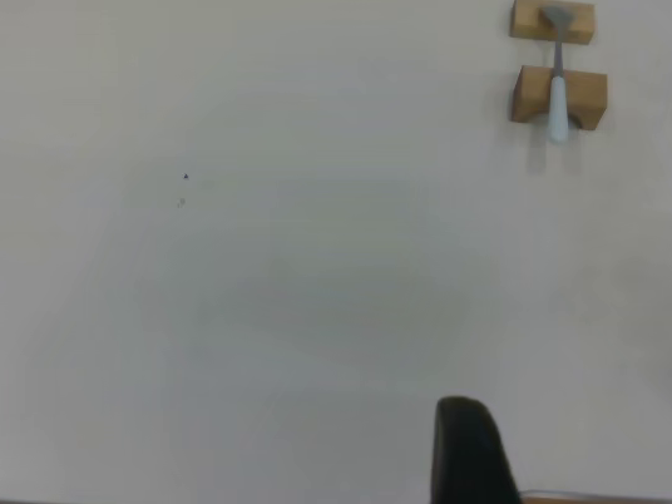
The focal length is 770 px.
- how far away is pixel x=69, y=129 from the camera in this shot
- 57.6 centimetres
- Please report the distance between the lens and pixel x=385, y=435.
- 47.2 centimetres
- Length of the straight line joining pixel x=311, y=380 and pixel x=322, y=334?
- 3.3 centimetres
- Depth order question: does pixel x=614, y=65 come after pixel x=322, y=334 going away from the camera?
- yes
